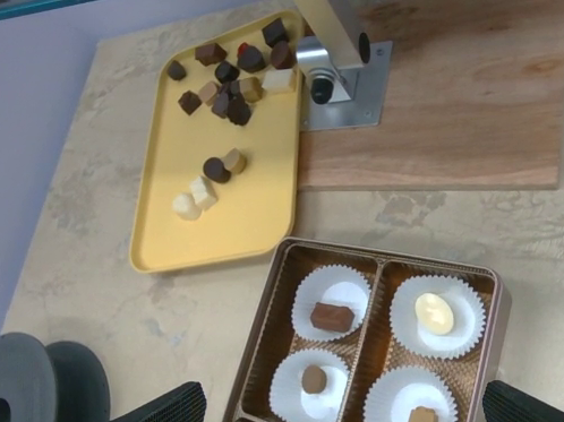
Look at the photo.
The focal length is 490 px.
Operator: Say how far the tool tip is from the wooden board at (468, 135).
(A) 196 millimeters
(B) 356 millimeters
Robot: B
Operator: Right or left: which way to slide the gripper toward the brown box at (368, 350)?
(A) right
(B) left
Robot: A
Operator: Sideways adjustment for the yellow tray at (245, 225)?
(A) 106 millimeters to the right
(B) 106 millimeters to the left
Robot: B
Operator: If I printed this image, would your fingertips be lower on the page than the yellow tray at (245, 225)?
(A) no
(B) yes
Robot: B
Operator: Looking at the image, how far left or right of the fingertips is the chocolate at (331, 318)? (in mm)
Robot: 13 millimeters to the left
